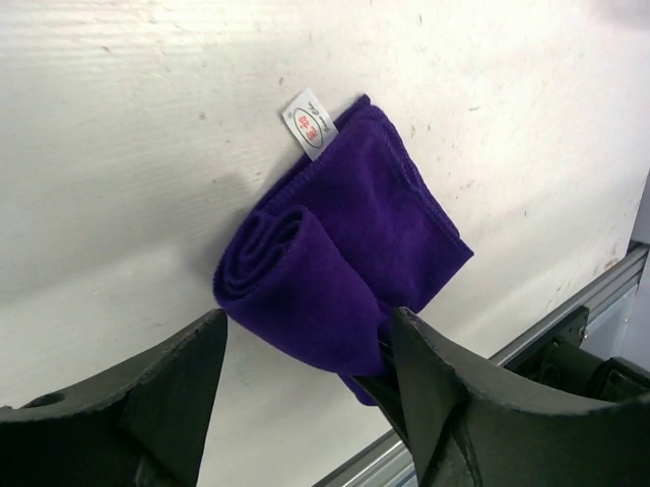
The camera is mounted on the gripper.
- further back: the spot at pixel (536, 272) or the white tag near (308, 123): spot at pixel (536, 272)
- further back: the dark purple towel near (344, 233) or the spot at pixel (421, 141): spot at pixel (421, 141)
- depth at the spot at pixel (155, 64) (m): 0.16
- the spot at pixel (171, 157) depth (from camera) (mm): 179
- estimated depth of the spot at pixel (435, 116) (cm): 27
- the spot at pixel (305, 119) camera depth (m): 0.21
